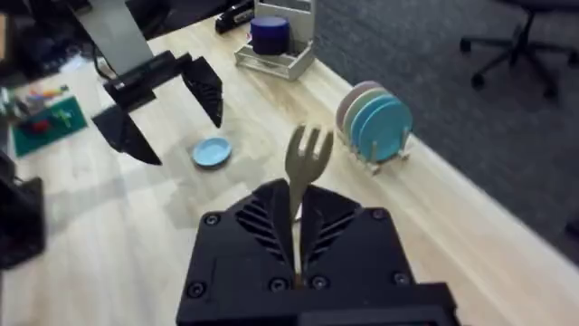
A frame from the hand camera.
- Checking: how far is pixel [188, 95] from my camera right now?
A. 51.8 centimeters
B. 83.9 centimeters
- B. 83.9 centimeters
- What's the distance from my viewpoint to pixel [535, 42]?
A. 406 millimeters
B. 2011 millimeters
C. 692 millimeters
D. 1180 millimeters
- B. 2011 millimeters
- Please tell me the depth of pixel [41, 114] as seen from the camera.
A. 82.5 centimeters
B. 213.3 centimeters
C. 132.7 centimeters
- A. 82.5 centimeters
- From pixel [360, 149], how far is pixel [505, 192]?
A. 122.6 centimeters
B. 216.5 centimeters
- A. 122.6 centimeters
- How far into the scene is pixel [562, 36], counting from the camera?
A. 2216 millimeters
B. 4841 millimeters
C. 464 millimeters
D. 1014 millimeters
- A. 2216 millimeters
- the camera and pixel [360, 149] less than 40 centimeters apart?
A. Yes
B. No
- B. No
